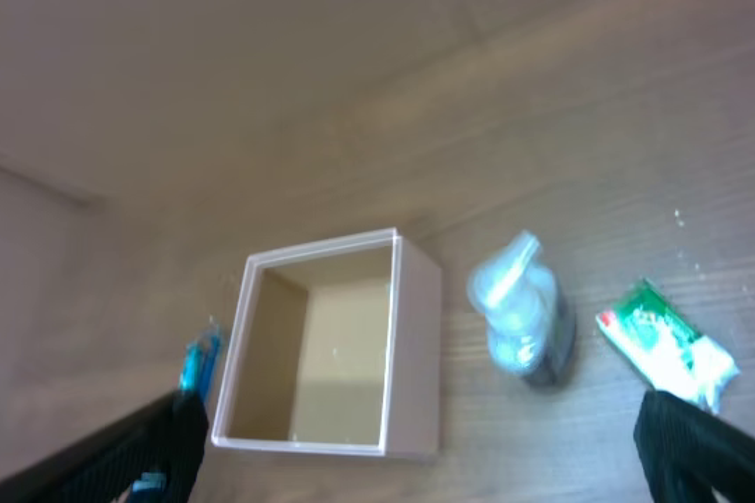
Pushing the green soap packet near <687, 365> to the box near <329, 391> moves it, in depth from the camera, farther
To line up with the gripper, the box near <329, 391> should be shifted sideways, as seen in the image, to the right.
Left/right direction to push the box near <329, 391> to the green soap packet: right.
